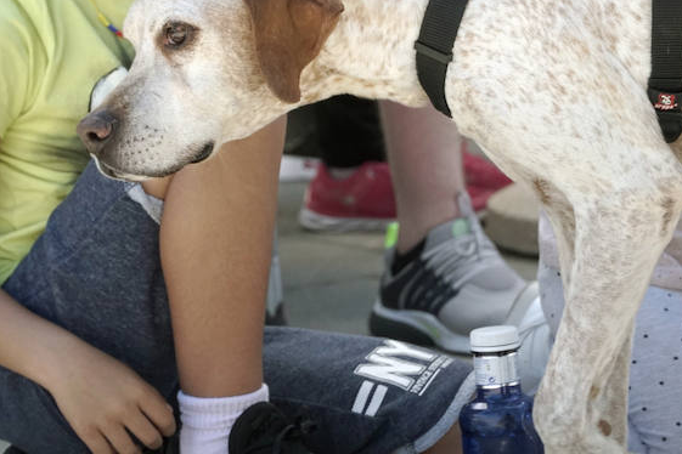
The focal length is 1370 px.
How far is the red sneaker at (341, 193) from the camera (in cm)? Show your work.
Edge pixels: (300, 210), (396, 210)
Physical size parallel to the image plane ≈ 36.3 cm
Size in pixels = 396 − 300 = 96 px
Depth = focal length × physical size / size in pixels = 1370 × 36.3 / 96 = 518.0 cm
